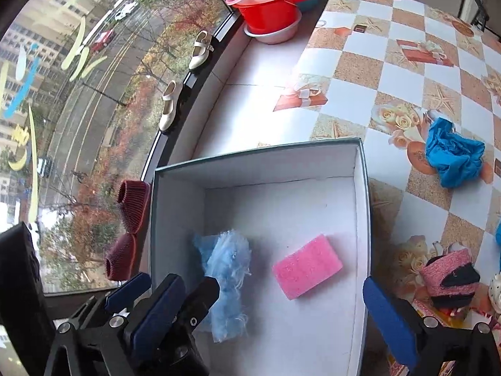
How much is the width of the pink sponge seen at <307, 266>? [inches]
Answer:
1.7 inches
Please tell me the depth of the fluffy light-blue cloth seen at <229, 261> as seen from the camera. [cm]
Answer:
22.1 centimetres
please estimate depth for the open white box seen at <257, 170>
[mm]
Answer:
217 millimetres
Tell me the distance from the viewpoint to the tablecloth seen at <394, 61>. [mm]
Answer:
226 millimetres
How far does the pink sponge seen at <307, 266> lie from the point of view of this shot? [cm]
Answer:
22.0 centimetres
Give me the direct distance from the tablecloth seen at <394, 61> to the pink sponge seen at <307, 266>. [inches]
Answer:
12.5 inches
